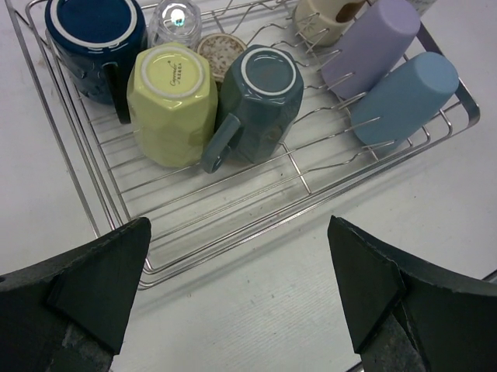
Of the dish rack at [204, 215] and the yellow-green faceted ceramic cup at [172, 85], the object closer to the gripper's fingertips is the yellow-green faceted ceramic cup.
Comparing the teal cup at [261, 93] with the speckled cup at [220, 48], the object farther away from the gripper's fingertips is the speckled cup.
